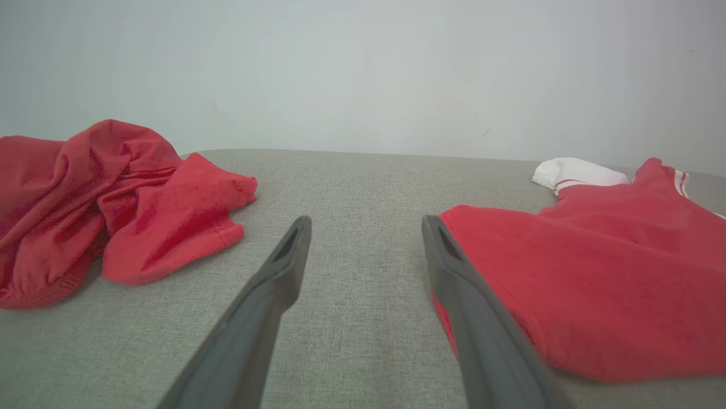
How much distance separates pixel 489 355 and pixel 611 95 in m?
0.75

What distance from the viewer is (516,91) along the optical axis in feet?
1.82

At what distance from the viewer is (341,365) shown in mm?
171

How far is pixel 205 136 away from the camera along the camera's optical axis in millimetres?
609

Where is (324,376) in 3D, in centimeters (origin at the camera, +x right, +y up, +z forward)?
(-2.4, -9.7, 16.6)

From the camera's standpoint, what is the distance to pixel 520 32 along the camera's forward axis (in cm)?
49.9

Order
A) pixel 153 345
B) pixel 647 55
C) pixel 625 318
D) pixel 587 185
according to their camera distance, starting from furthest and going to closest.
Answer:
pixel 647 55 > pixel 587 185 > pixel 153 345 > pixel 625 318

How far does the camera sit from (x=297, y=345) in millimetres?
179

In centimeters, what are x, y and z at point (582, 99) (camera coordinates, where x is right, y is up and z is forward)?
(45.9, 24.9, 55.8)

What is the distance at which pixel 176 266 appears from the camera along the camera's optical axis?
0.693ft

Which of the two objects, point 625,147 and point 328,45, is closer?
point 328,45

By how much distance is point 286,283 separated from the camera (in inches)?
3.29

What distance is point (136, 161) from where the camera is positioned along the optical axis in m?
0.23

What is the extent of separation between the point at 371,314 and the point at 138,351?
0.510ft

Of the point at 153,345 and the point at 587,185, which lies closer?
the point at 153,345

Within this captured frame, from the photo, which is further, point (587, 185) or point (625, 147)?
point (625, 147)

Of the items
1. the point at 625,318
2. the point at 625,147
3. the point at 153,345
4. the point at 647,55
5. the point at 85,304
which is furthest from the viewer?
the point at 625,147

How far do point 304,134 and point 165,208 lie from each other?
0.42 m

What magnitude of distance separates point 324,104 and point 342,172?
0.900 ft

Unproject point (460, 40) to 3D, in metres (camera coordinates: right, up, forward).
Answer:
(0.183, 0.335, 0.509)

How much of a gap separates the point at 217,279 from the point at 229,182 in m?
0.10

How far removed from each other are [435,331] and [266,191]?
239mm

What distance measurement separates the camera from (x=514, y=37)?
504 millimetres
